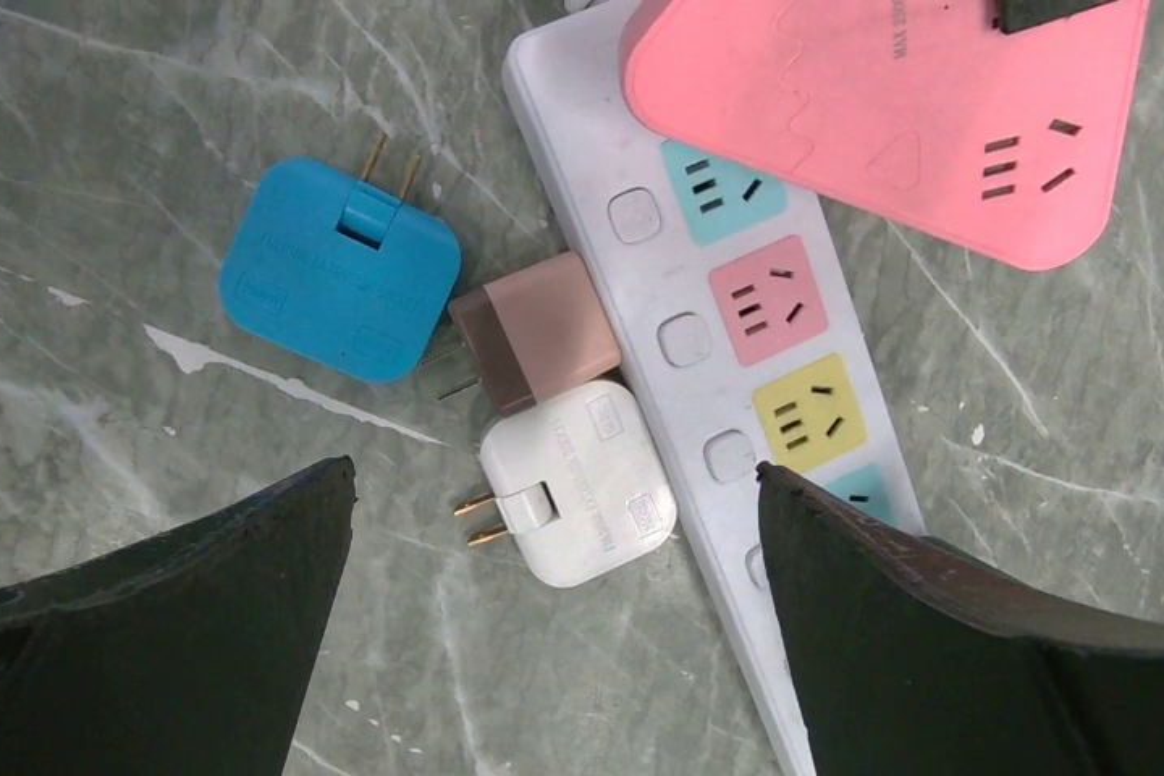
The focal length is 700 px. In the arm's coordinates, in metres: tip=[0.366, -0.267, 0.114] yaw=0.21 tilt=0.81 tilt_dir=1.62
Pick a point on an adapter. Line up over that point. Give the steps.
Adapter: pixel (581, 497)
Where the gripper would land: (522, 423)
Offset right in the picture ≈ 0.020 m
Offset up in the picture ≈ -0.026 m
Picture right, in the arm's axes = (cos(yaw), sin(yaw)) = (cos(0.21), sin(0.21)) = (0.978, 0.208)
Picture up, in the arm's axes = (-sin(yaw), cos(yaw)) = (-0.208, 0.978)
Move = offset right × picture right + offset up × picture up = 0.020 × (0.978, 0.208) + (-0.026) × (-0.208, 0.978) = (0.025, -0.021) m
Goal = tip + move = (0.366, -0.267) + (0.025, -0.021) = (0.391, -0.288) m
Distance to move = √(0.025² + (-0.021)²) = 0.033 m
Lined up before moving (within 0.02 m)? 0.033 ≥ 0.02, so no
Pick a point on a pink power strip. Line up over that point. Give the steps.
Pink power strip: pixel (948, 122)
Where the gripper would land: (522, 423)
Offset right in the picture ≈ 0.096 m
Offset up in the picture ≈ 0.083 m
Picture right, in the arm's axes = (cos(yaw), sin(yaw)) = (cos(0.21), sin(0.21)) = (0.978, 0.208)
Picture up, in the arm's axes = (-sin(yaw), cos(yaw)) = (-0.208, 0.978)
Move = offset right × picture right + offset up × picture up = 0.096 × (0.978, 0.208) + 0.083 × (-0.208, 0.978) = (0.077, 0.101) m
Goal = tip + move = (0.366, -0.267) + (0.077, 0.101) = (0.443, -0.166) m
Distance to move = √(0.077² + 0.101²) = 0.127 m
Lined up before moving (within 0.02 m)? 0.127 ≥ 0.02, so no
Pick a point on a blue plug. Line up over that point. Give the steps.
Blue plug: pixel (338, 275)
Where the gripper would land: (522, 423)
Offset right in the picture ≈ -0.057 m
Offset up in the picture ≈ 0.047 m
Picture right, in the arm's axes = (cos(yaw), sin(yaw)) = (cos(0.21), sin(0.21)) = (0.978, 0.208)
Picture up, in the arm's axes = (-sin(yaw), cos(yaw)) = (-0.208, 0.978)
Move = offset right × picture right + offset up × picture up = -0.057 × (0.978, 0.208) + 0.047 × (-0.208, 0.978) = (-0.066, 0.034) m
Goal = tip + move = (0.366, -0.267) + (-0.066, 0.034) = (0.300, -0.233) m
Distance to move = √((-0.066)² + 0.034²) = 0.074 m
Lined up before moving (within 0.02 m)? 0.074 ≥ 0.02, so no
